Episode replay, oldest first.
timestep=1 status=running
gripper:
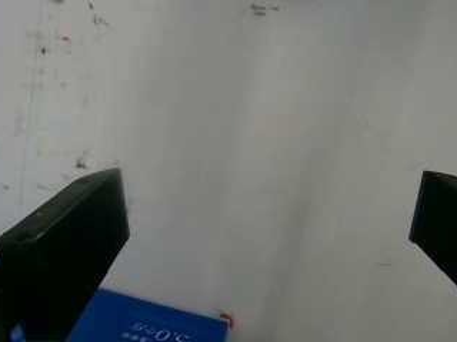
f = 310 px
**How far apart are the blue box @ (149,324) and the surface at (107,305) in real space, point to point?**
Roughly 3.0 cm.

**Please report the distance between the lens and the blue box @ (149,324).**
I'd say 17.8 cm.

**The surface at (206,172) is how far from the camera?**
I'd say 18.9 cm.

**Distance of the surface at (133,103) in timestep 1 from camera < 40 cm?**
yes

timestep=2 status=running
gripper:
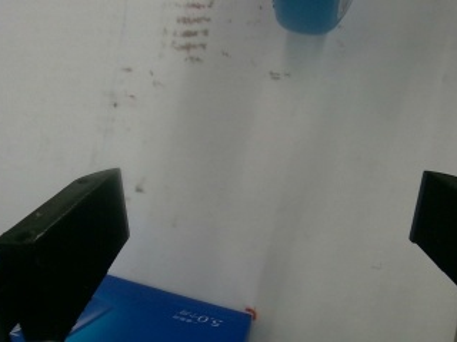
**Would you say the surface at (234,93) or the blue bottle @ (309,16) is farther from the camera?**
Farther: the surface at (234,93)

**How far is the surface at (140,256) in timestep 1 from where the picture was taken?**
Estimated at 20.0 cm.

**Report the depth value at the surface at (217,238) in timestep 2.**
24.9 cm from the camera.

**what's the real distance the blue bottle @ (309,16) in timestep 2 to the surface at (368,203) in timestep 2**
Around 13.9 cm.

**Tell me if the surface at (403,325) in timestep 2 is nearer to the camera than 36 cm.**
yes

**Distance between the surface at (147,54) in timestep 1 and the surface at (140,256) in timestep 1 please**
Roughly 12.6 cm.

